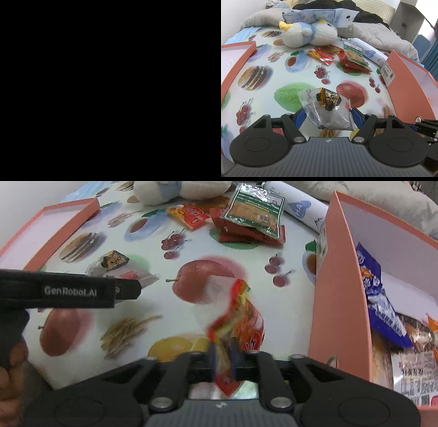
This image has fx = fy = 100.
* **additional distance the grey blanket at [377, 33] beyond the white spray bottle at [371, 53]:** 0.172 m
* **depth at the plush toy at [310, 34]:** 0.323 m
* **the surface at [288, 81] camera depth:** 0.249 m
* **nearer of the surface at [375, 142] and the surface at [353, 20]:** the surface at [375, 142]
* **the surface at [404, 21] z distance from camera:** 1.391 m
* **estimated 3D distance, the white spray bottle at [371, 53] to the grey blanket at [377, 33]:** 0.313 m
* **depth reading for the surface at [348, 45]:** 0.397 m
